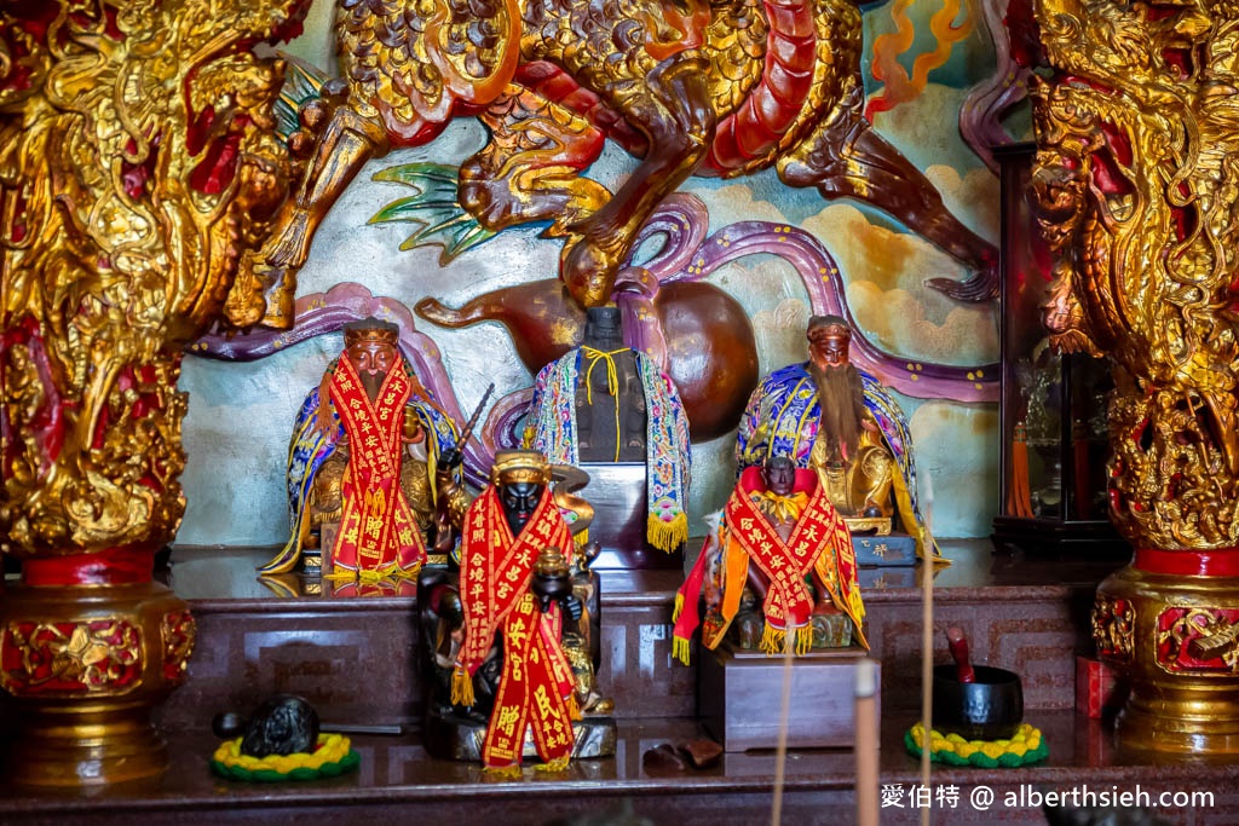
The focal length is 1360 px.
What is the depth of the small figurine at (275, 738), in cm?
337.5
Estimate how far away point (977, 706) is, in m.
3.537
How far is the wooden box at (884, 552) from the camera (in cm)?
477.3
